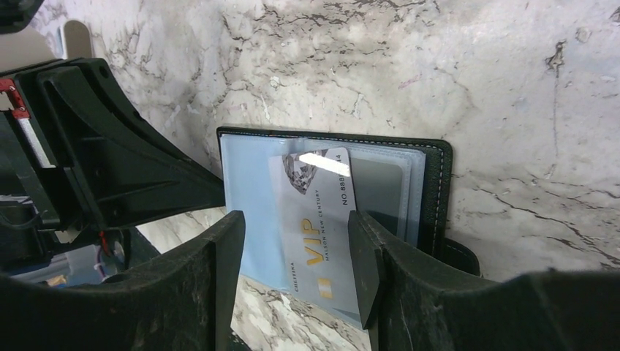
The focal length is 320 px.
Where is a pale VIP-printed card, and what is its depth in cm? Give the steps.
Pixel: (311, 175)
Endpoints: (308, 152), (328, 309)
Apparent size = sqrt((328 - 308)**2 + (309 - 152)**2) = 158 px
True size ~ 9.1 cm
Depth = focal length * true size / apparent size = 320 * 9.1 / 158 = 18.4 cm
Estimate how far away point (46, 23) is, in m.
0.467
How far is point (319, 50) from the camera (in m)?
0.161
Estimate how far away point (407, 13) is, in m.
0.129
